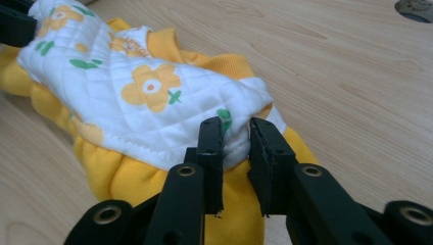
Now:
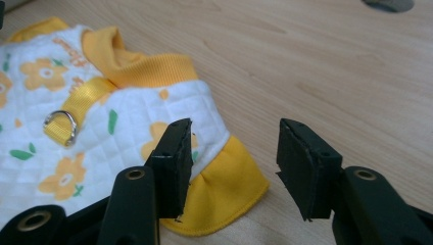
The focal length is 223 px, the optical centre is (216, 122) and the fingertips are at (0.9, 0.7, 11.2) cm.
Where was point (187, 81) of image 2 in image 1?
[247, 78]
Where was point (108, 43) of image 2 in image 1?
[172, 43]
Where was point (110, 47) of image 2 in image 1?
[174, 46]
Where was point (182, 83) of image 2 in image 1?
[243, 79]
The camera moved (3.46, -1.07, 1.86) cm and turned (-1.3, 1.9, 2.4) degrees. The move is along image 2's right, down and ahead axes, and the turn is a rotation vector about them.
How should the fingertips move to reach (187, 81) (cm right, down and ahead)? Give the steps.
Match in image 1: (247, 78)
Lens distortion: small
Corrected for the turn = (247, 78) rotated by (1.3, -1.9, -2.4) degrees = (238, 72)
Parallax in x = 238 - 187 = 51 px
Pixels from centre = 238 - 216 = 22 px
Depth = (focal length * move right - pixels from centre * move ahead) / parallax = (223 * 3.46 - 22 * 1.86) / 51 = (771.58 - 40.92) / 51 = 730.66 / 51 = 14.3 cm
Right of the camera = (x - centre x) * depth / focal length = (187 - 216) * 14.3 / 223 = -1.9 cm
Down from the camera = (y - centre y) * depth / focal length = (81 - 122) * 14.3 / 223 = -2.6 cm
From the fingertips = (right, down, depth) - fingertips = (-1.9, -2.6, 14.3) - (0.9, 0.7, 11.2) = (-2.8, -3.3, 3.1) cm
Between the fingers? no
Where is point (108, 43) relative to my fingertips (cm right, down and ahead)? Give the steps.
Match in image 1: (172, 43)
Lens distortion: small
Corrected for the turn = (172, 43) rotated by (1.3, -1.9, -2.4) degrees = (160, 39)
Parallax in x = 160 - 108 = 52 px
Pixels from centre = 160 - 216 = -56 px
Depth = (focal length * move right - pixels from centre * move ahead) / parallax = (223 * 3.46 - (-56) * 1.86) / 52 = (771.58 - (-104.16)) / 52 = 875.74 / 52 = 16.8 cm
Right of the camera = (x - centre x) * depth / focal length = (108 - 216) * 16.8 / 223 = -8.1 cm
Down from the camera = (y - centre y) * depth / focal length = (43 - 122) * 16.8 / 223 = -6.0 cm
From the fingertips = (right, down, depth) - fingertips = (-8.1, -6.0, 16.8) - (0.9, 0.7, 11.2) = (-9.0, -6.7, 5.6) cm
Between the fingers? no
